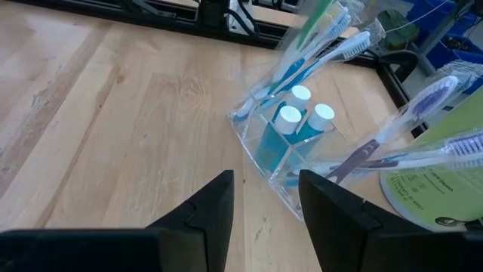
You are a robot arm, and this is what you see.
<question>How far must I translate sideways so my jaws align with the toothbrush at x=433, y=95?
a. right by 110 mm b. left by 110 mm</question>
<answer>a</answer>
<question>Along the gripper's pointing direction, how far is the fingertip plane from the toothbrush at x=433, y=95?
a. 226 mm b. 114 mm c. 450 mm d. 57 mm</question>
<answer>d</answer>
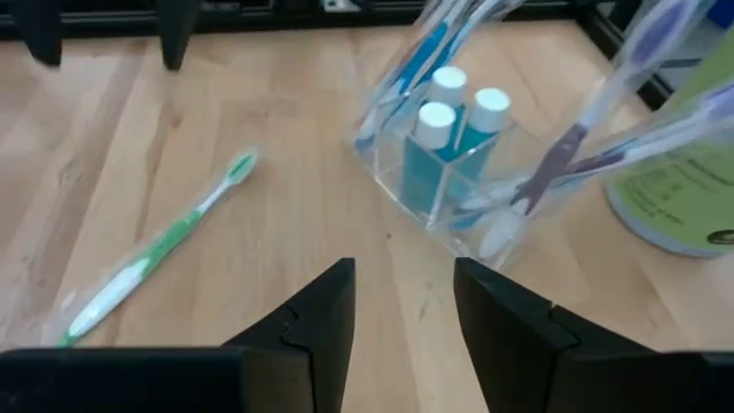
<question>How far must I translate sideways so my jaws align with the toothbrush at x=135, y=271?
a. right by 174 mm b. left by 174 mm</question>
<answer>b</answer>
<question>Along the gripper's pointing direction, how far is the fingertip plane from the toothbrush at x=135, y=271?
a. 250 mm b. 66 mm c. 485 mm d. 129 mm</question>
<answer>d</answer>
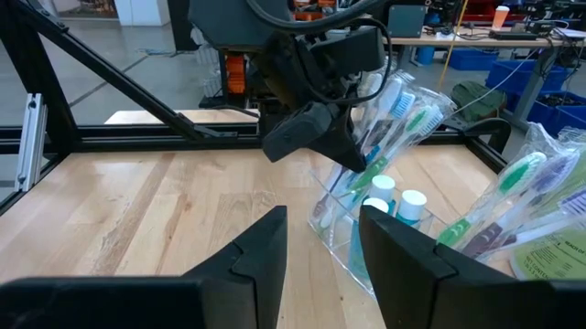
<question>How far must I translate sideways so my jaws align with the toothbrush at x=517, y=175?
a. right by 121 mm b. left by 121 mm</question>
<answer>a</answer>
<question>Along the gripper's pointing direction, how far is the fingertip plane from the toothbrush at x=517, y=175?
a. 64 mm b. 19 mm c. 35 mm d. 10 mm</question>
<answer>a</answer>
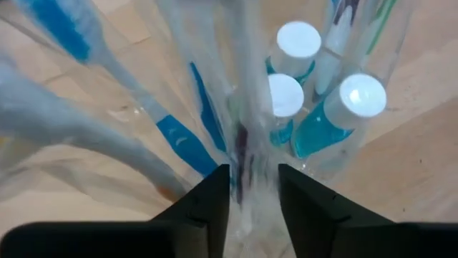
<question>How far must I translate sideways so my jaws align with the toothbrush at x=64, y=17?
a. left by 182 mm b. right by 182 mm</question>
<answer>a</answer>
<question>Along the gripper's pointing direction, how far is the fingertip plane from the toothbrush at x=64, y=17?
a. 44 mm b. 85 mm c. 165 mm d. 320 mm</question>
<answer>c</answer>
